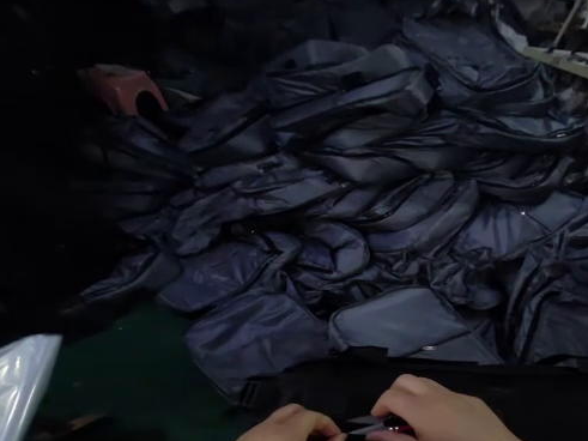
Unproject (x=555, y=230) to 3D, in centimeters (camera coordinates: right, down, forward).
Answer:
(75.8, 2.2, 101.5)

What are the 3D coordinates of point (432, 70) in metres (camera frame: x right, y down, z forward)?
(0.404, -0.556, 1.205)

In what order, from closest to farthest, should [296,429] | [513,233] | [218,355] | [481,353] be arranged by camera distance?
1. [296,429]
2. [481,353]
3. [218,355]
4. [513,233]

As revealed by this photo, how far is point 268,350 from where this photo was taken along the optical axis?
911 mm

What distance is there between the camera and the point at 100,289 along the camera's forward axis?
115.6 centimetres

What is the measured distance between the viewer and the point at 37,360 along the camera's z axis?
656 millimetres

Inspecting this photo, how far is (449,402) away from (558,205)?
3.726 ft

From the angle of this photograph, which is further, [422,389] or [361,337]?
[361,337]

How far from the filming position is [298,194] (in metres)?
1.206

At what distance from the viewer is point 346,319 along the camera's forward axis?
34.63 inches

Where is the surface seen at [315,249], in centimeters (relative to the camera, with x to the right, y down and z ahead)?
(6.6, 12.0, 118.7)

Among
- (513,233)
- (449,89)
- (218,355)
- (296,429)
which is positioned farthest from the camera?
(449,89)

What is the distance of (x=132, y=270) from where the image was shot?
1.223m

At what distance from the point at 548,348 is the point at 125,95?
215.0 cm

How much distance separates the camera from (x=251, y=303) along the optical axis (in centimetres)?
105.6

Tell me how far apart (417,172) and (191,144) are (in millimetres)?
767

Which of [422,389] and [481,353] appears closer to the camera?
[422,389]

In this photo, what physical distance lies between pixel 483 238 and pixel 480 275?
158 millimetres

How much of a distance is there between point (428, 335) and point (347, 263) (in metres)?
0.359

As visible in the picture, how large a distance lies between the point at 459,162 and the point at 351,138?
1.217 ft

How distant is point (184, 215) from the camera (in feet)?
4.875

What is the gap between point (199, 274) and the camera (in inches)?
49.49

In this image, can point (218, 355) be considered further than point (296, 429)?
Yes
